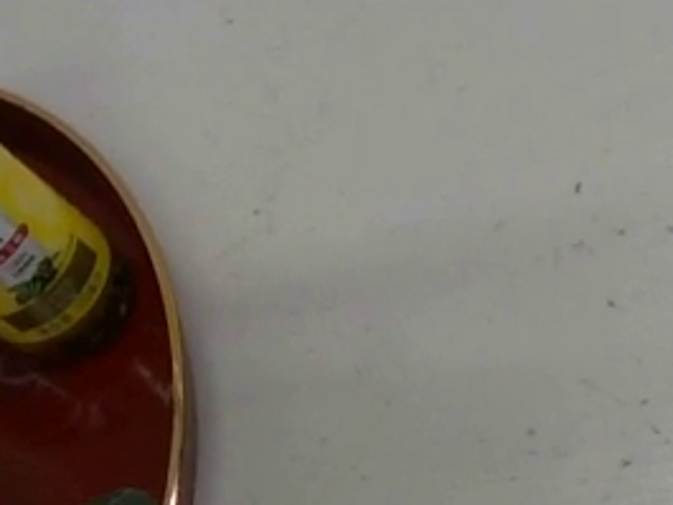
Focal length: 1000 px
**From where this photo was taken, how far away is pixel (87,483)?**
The depth of pixel (87,483) is 11.7 in.

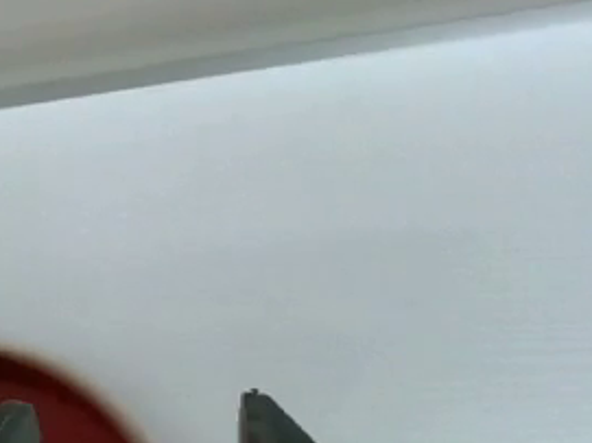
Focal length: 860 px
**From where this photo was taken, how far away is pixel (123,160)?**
The depth of pixel (123,160) is 19.5 in.

